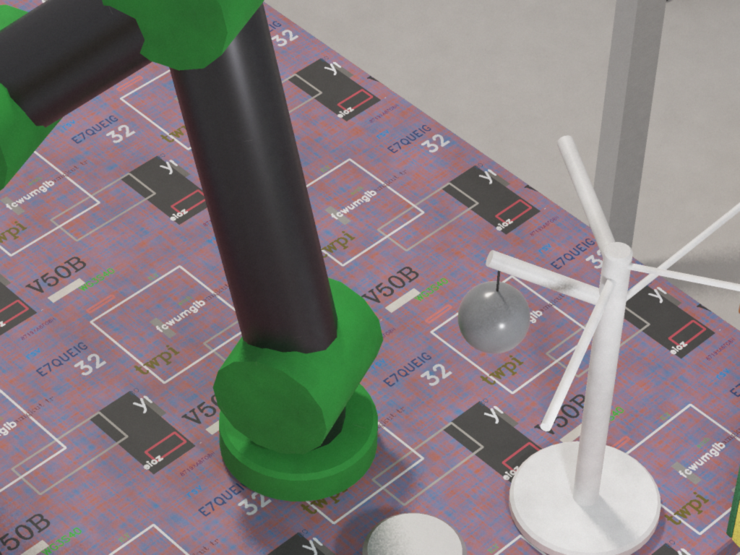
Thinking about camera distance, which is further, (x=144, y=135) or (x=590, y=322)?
(x=144, y=135)

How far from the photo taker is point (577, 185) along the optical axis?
1.94m

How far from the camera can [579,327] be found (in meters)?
2.24

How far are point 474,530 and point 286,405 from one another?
19.7cm

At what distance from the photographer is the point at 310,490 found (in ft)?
6.81

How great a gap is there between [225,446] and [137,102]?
483mm

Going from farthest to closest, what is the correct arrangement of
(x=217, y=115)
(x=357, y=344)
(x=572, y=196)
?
(x=572, y=196) > (x=357, y=344) > (x=217, y=115)

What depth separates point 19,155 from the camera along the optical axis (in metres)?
1.85

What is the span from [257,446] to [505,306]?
0.29 m

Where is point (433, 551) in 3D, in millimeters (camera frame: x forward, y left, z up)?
(2010, -51, -222)

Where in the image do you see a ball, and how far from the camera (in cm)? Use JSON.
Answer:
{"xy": [493, 317], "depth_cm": 190.7}

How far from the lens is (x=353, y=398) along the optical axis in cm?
212.5

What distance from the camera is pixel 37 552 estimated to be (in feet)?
6.70

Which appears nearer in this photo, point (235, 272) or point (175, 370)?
point (235, 272)

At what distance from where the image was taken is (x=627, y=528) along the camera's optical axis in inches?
81.05

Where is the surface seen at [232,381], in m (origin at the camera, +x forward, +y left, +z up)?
(2.024, 0.112, -0.085)

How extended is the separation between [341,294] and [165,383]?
216mm

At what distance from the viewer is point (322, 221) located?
2.33 m
